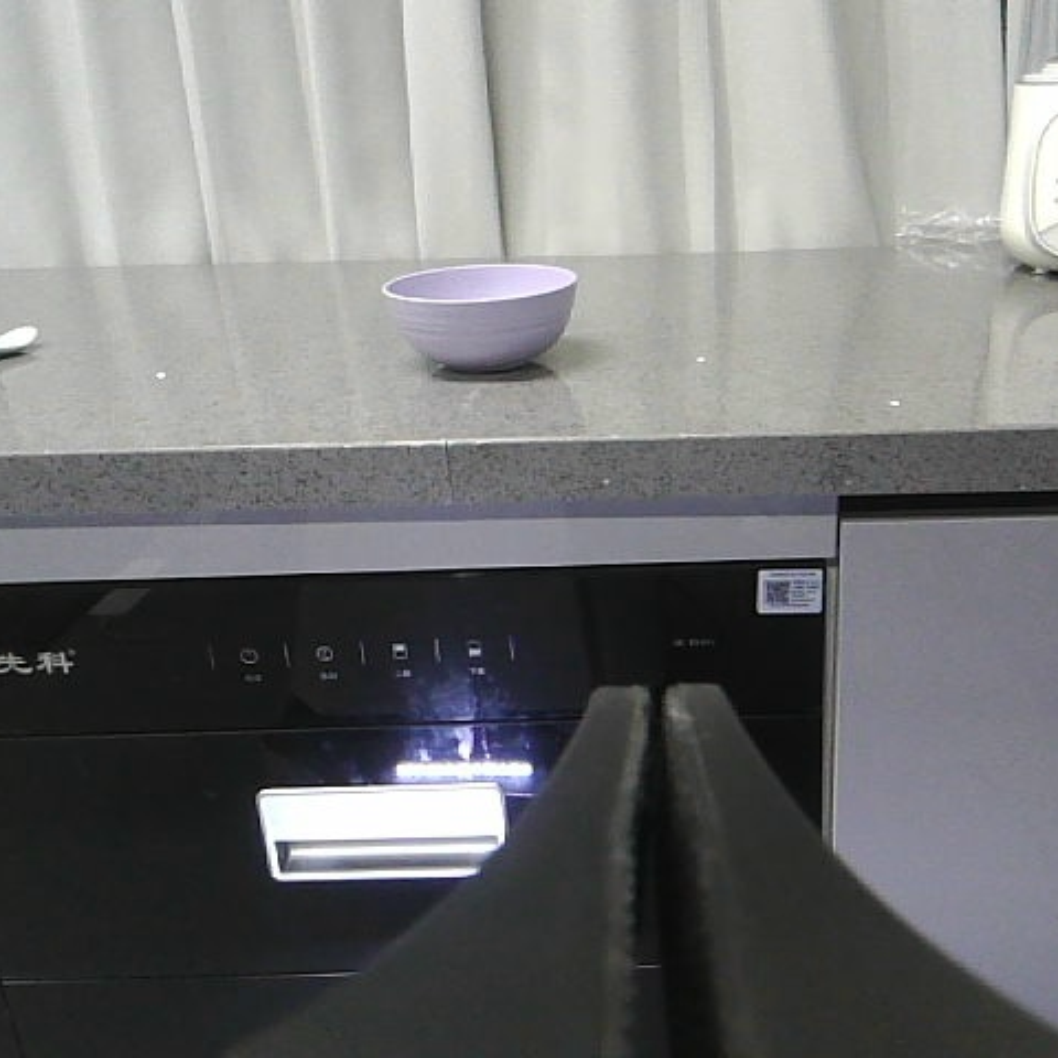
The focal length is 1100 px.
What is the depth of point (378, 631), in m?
0.688
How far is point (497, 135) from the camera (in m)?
1.190
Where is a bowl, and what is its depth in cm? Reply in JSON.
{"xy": [477, 318], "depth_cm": 70.5}
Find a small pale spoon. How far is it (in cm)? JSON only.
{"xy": [12, 342], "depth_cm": 84.8}
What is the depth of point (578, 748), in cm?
10.1
